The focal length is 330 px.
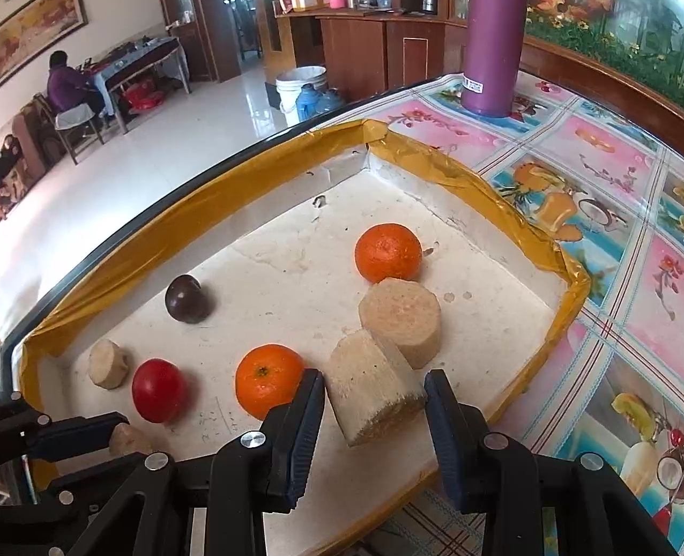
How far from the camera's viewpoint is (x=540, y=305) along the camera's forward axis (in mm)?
160

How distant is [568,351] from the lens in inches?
5.73

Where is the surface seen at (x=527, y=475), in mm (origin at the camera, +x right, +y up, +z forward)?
(41, -45, 56)

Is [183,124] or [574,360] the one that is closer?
[574,360]

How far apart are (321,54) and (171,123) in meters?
1.531

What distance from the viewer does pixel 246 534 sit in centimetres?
4.7

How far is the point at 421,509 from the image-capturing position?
0.370 feet

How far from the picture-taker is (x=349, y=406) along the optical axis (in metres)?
0.104

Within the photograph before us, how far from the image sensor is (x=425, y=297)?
0.143 metres

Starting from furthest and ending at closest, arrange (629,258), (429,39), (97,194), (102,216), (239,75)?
(239,75) → (97,194) → (102,216) → (429,39) → (629,258)

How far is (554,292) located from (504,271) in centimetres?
3.5

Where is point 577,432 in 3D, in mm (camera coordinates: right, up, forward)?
(115, -76, 119)

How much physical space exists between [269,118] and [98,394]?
230.3 centimetres

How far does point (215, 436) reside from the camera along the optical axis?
0.462 feet

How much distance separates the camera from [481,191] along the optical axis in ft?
0.563

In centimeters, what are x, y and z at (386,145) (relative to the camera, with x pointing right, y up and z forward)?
(2.8, 9.0, 20.8)

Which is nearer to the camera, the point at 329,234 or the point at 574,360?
the point at 574,360

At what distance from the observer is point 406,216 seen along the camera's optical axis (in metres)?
0.211

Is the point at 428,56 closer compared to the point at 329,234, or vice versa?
the point at 329,234

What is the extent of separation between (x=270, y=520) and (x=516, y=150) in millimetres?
338

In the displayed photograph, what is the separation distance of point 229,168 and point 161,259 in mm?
127

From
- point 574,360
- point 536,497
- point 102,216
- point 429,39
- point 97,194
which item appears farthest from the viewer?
point 97,194

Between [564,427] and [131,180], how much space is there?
2498mm
